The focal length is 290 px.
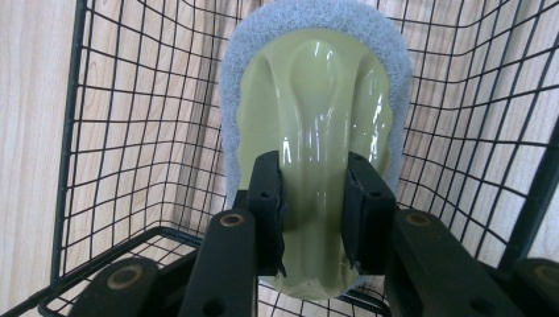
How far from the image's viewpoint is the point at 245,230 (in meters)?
0.07

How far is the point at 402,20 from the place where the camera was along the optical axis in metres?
0.14

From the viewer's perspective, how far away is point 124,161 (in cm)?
18.9

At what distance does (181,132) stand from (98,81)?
2.78 inches

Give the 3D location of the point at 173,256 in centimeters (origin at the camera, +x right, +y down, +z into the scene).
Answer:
(-7.2, 6.6, 19.3)

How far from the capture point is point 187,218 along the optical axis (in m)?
0.18

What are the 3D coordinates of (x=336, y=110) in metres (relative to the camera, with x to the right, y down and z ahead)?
(0.017, -0.015, 0.087)

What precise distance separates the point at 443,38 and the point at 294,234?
12.2cm

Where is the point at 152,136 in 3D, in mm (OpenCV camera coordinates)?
(-82, -14, 182)

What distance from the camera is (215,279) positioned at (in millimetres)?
54

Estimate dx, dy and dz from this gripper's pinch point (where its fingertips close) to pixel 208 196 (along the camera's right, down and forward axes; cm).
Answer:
(-5.3, 1.6, 6.4)

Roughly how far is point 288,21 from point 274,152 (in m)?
0.04

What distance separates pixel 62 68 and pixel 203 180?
0.13 meters

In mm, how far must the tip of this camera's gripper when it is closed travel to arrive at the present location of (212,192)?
82

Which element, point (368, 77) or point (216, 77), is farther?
point (216, 77)

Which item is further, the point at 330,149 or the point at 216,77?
the point at 216,77

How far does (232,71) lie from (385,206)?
8.0cm

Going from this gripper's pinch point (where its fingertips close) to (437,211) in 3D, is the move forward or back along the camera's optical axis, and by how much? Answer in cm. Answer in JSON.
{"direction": "forward", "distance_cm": 3.8}

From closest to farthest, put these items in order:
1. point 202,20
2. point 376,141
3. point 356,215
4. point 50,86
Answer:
1. point 356,215
2. point 376,141
3. point 202,20
4. point 50,86

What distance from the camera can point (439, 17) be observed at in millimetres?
140

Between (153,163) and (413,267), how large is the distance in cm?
16.6

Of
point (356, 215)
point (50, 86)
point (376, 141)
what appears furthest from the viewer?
point (50, 86)

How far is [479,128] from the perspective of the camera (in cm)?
14.2

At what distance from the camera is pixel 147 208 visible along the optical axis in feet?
0.61

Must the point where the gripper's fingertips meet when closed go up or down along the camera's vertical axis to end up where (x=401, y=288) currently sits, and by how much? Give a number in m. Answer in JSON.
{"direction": "down", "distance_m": 0.024}

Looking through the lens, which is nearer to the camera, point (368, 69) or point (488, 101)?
point (368, 69)

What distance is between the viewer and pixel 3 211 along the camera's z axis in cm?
22.3
